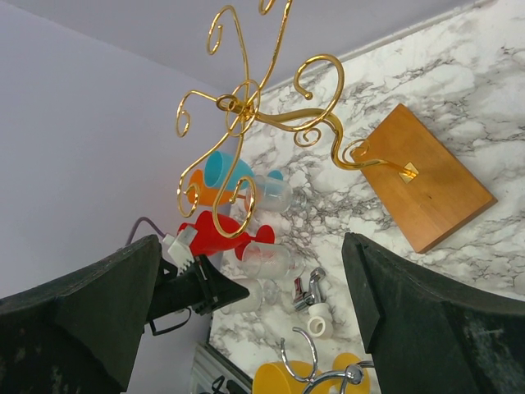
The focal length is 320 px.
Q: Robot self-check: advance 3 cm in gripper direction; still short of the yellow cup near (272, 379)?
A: No
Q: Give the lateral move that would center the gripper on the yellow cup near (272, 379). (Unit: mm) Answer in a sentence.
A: Measured sideways from the fingers, the position of the yellow cup near (272, 379) is 17 mm to the right.
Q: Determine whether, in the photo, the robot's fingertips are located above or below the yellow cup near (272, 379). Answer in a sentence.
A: In the photo, the robot's fingertips are above the yellow cup near (272, 379).
